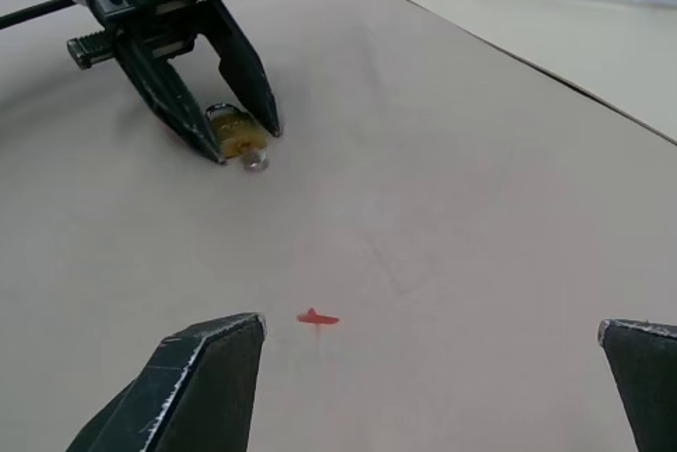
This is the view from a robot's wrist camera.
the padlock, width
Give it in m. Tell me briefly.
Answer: 0.025 meters
